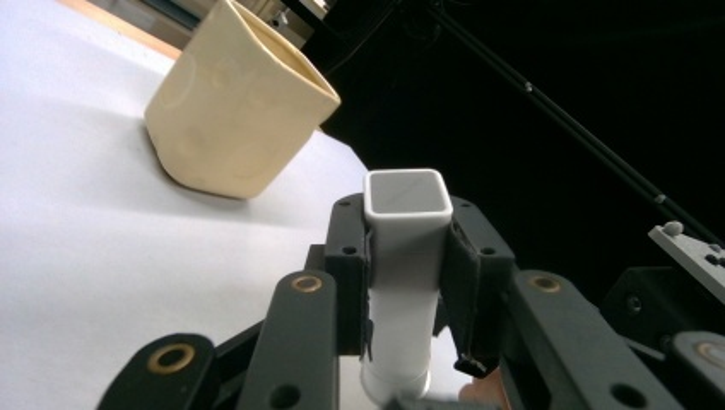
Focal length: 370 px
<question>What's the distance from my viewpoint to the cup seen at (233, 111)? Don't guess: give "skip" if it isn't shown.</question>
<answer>222 millimetres</answer>
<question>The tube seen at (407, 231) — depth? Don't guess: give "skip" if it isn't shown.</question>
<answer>90 millimetres</answer>
